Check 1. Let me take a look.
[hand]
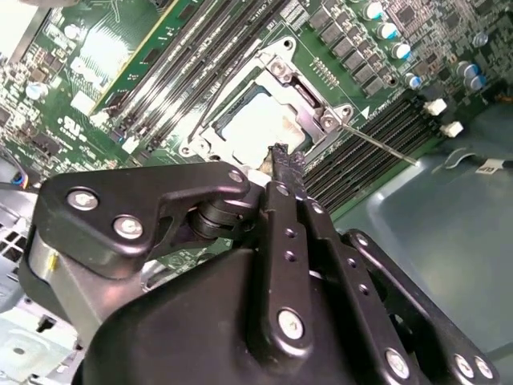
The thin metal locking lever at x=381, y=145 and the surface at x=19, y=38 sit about 0.22m from each other.
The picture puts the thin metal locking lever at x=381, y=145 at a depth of 0.21m.
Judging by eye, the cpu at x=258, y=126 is 0.20m from the camera.
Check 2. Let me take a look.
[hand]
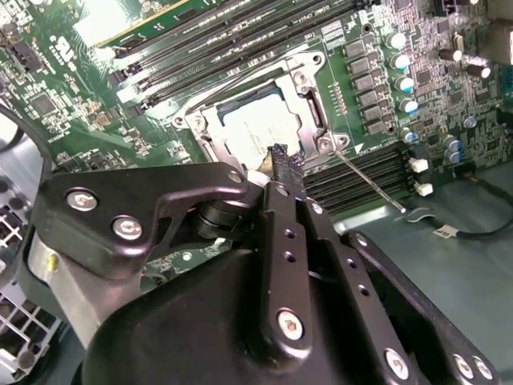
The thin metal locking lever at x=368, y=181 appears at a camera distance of 0.22m.
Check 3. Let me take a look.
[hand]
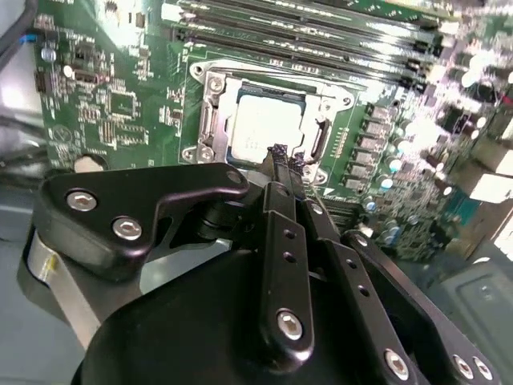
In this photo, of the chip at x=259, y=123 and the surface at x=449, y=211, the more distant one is the surface at x=449, y=211.
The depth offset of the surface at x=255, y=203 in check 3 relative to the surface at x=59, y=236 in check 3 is 0.05m.
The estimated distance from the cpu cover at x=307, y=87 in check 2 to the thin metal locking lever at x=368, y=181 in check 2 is 0.08m.
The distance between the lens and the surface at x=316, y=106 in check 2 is 0.20m.
